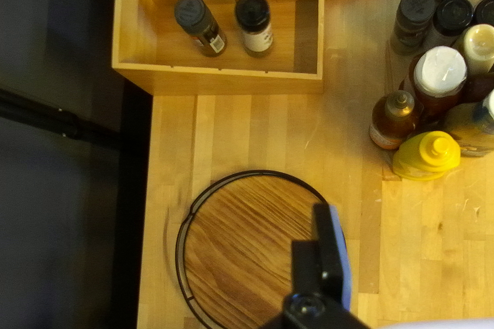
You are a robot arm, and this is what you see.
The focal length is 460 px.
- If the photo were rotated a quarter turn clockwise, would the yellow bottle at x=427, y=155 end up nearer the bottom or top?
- Bottom.
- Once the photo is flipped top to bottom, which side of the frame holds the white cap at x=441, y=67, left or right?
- Right.
